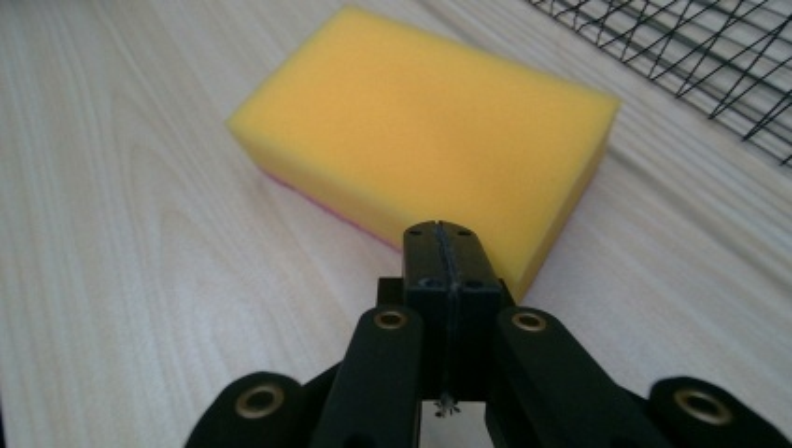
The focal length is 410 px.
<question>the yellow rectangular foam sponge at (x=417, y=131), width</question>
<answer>7.2 cm</answer>
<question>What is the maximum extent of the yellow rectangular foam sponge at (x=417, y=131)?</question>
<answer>11.0 cm</answer>
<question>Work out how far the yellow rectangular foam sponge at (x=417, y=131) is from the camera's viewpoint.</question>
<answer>12.6 cm</answer>
